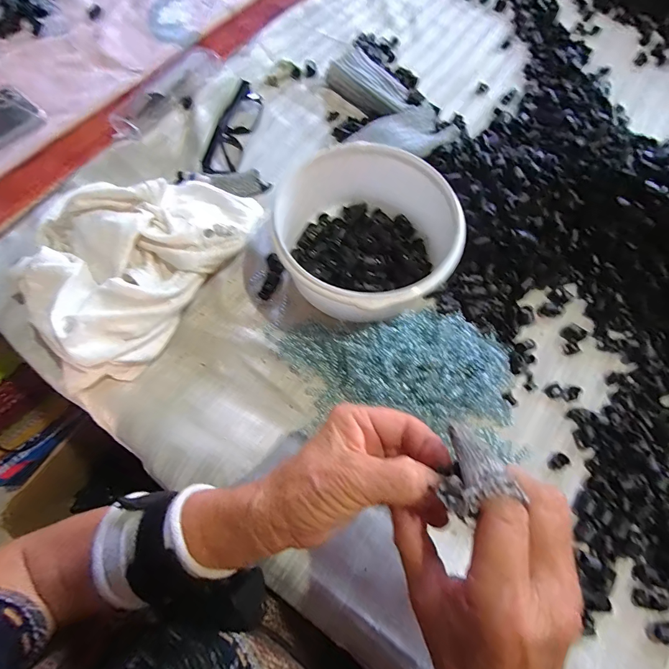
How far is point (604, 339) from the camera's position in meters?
0.352

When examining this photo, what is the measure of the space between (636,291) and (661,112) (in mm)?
301

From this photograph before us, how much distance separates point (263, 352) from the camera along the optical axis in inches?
13.52

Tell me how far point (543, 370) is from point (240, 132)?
1.426 feet

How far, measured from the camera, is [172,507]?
224 mm

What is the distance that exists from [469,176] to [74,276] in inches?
15.39

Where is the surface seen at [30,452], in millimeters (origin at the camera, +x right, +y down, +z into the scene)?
(-551, 213, 655)

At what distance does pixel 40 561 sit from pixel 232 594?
0.407 feet

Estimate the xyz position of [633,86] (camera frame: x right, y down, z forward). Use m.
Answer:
(0.407, -0.339, 0.493)

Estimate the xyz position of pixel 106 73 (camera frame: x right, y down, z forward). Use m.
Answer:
(-0.320, -0.366, 0.508)

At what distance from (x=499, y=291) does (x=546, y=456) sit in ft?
0.505

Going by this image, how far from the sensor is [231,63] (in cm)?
48.7

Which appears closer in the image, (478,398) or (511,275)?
(478,398)

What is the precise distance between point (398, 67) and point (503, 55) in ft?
0.516

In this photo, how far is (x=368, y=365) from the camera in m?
0.320

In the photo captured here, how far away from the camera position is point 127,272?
1.061 ft

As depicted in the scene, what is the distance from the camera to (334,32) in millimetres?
530

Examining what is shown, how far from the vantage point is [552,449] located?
1.039 feet

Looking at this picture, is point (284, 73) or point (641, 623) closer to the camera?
point (641, 623)

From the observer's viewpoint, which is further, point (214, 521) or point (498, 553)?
point (214, 521)

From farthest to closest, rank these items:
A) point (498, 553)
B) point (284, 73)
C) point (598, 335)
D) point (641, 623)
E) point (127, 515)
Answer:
1. point (284, 73)
2. point (598, 335)
3. point (641, 623)
4. point (127, 515)
5. point (498, 553)

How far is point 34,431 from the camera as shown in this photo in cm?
64.3

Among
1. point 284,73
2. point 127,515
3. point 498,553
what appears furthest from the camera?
point 284,73
